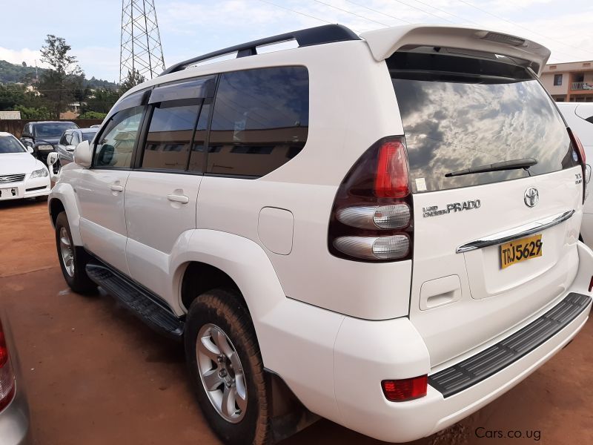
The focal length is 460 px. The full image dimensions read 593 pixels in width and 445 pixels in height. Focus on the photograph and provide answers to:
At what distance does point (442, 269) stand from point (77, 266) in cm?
382

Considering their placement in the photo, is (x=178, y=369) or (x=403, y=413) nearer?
(x=403, y=413)

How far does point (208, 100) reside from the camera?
8.50 ft

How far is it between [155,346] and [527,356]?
8.73 ft

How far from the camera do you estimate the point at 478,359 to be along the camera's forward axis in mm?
1904

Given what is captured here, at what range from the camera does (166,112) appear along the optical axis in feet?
9.82

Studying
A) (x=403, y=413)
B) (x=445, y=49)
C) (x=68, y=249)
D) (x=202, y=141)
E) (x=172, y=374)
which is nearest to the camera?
(x=403, y=413)

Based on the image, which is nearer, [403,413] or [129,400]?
[403,413]

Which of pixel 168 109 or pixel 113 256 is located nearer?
pixel 168 109

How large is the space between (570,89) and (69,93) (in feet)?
184

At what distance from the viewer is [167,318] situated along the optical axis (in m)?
2.93

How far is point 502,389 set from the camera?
1906 mm

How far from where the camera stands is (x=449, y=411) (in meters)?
1.71

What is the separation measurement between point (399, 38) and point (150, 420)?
242cm

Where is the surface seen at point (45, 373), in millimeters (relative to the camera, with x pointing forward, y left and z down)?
(3223, 1755, 1055)

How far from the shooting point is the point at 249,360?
206 centimetres

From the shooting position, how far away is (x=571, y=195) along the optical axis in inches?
95.3

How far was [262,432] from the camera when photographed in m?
2.06

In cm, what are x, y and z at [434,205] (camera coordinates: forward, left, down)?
(174, -52, -7)

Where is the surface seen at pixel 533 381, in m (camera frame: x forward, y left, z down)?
(2.99, -1.54, 1.03)

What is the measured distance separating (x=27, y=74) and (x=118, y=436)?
3375 inches

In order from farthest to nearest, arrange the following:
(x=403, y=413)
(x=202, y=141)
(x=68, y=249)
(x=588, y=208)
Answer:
(x=68, y=249), (x=588, y=208), (x=202, y=141), (x=403, y=413)

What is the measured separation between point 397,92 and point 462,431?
6.18 ft
